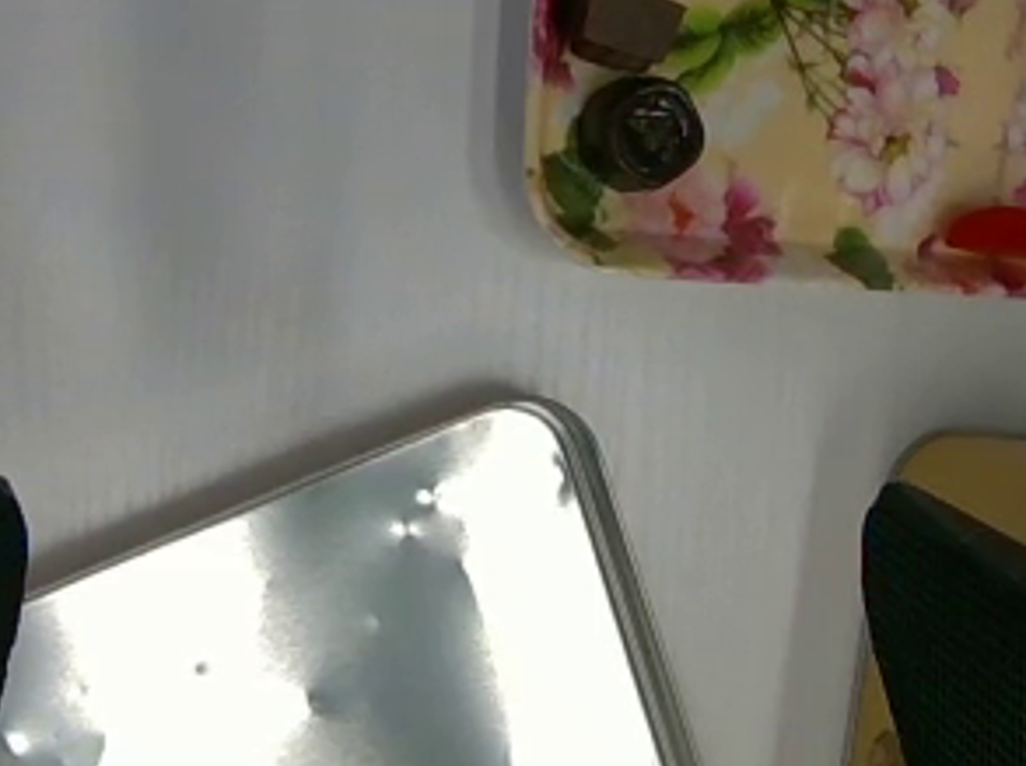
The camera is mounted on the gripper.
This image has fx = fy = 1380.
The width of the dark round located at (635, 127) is 2.8 centimeters.
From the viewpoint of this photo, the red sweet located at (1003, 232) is 36.2 centimeters away.
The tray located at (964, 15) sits 35.5 centimeters from the camera.
